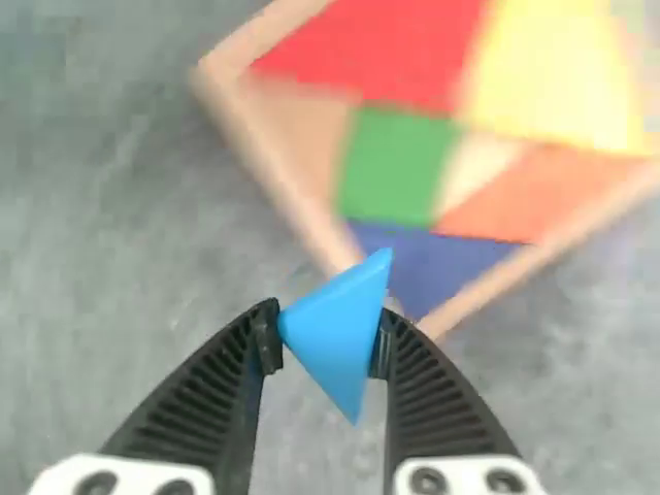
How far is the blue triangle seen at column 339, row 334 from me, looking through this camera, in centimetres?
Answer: I'd estimate 12.0 cm.
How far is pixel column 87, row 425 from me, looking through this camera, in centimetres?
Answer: I'd estimate 16.9 cm.
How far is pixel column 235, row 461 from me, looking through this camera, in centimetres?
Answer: I'd estimate 8.3 cm.
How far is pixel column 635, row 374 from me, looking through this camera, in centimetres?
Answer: I'd estimate 19.1 cm.
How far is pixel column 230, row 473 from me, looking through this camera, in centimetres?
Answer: I'd estimate 7.9 cm.
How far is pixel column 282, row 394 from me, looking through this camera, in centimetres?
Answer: I'd estimate 17.5 cm.
